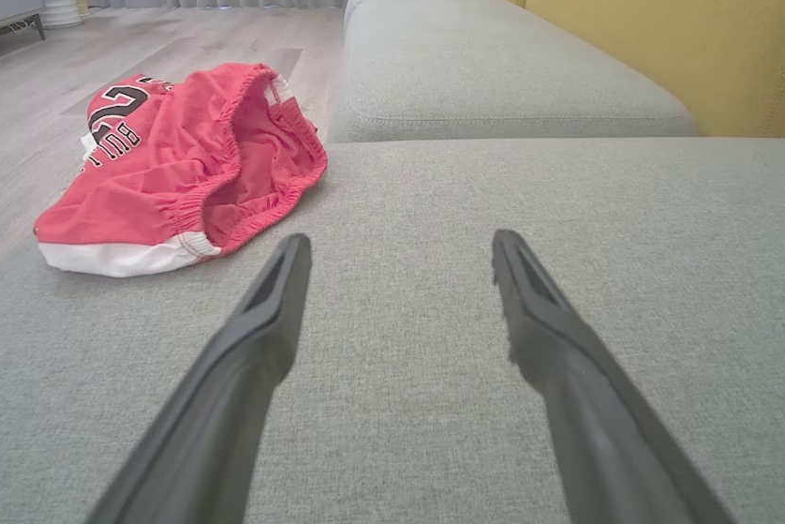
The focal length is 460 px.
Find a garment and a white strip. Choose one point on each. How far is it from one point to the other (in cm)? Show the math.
Garment: pixel (205, 161), depth ≈ 35.5 cm
White strip: pixel (118, 260), depth ≈ 28.4 cm
Difference in the image plane ≈ 7.3 cm
Depth difference = 35.5 - 28.4 = 7.1 cm
Distance = sqrt(difference in the image plane^2 + depth difference^2) = sqrt(7.3^2 + 7.1^2) = 10.2 cm
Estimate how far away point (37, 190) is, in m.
1.128
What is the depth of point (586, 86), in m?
0.705
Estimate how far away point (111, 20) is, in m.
3.056
